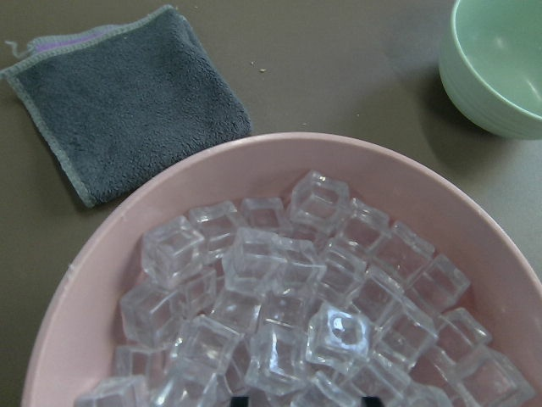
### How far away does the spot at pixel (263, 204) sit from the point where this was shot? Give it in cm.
19.9 centimeters

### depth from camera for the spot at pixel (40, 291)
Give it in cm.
22.5 centimeters

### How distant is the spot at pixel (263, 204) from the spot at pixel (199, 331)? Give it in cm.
6.8 centimeters

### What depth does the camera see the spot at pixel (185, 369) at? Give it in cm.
16.9 centimeters

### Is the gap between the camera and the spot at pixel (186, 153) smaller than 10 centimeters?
no

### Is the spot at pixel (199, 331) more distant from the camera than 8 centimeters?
yes

